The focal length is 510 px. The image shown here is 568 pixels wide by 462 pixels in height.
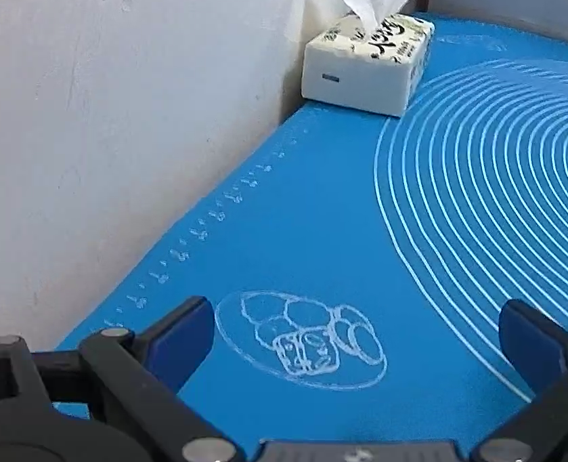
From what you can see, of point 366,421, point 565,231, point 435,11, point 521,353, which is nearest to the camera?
point 521,353

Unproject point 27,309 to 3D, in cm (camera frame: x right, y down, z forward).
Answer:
(-13.7, 4.3, 24.2)

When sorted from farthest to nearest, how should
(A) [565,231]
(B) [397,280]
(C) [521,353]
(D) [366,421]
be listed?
1. (A) [565,231]
2. (B) [397,280]
3. (D) [366,421]
4. (C) [521,353]

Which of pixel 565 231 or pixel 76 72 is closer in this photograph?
pixel 76 72

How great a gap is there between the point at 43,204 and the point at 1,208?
2.7 cm

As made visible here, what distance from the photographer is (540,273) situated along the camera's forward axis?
26.1 centimetres

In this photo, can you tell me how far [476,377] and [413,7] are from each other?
0.63m

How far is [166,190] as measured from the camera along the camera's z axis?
1.060 feet

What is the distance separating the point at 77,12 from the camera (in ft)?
0.70

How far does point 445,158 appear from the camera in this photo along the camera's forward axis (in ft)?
1.17

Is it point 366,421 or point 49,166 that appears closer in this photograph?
point 366,421

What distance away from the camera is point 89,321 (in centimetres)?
24.7

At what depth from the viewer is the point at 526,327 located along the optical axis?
119mm

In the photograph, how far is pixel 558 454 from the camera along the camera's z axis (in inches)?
2.35

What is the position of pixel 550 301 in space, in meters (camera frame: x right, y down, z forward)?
(0.141, 0.040, 0.243)

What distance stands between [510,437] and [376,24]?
1.335ft

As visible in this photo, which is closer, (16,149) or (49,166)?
(16,149)

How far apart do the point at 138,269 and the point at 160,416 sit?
0.688 feet

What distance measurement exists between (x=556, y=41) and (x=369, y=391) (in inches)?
23.69

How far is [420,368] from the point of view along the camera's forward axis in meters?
0.22

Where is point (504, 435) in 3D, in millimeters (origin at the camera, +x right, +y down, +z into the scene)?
(30, 30, 63)

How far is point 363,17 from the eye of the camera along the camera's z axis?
392 mm

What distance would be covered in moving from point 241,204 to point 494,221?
6.30 inches
